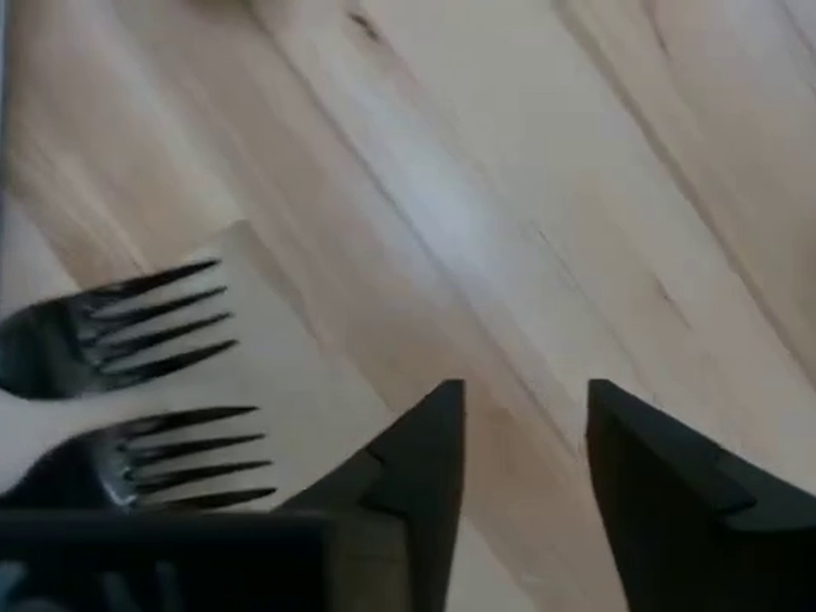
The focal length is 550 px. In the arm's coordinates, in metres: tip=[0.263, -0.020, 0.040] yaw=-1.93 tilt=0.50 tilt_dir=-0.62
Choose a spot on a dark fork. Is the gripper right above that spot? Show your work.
Dark fork: at (48, 354)
Spot straight below the gripper: (492, 393)
Error right in the picture ≈ -0.111 m
Error up in the picture ≈ 0.008 m
Picture right, in the arm's axes = (cos(yaw), sin(yaw)) = (cos(-1.93), sin(-1.93)) = (-0.352, -0.936)
Picture up, in the arm's axes = (-sin(yaw), cos(yaw)) = (0.936, -0.352)
Move = error right × picture right + error up × picture up = -0.111 × (-0.352, -0.936) + 0.008 × (0.936, -0.352) = (0.047, 0.101) m
New position = tip + move = (0.263, -0.020) + (0.047, 0.101) = (0.310, 0.081) m
Distance to move = √(0.047² + 0.101²) = 0.111 m
Lined up (within 0.02 m)? 0.111 ≥ 0.02, so no
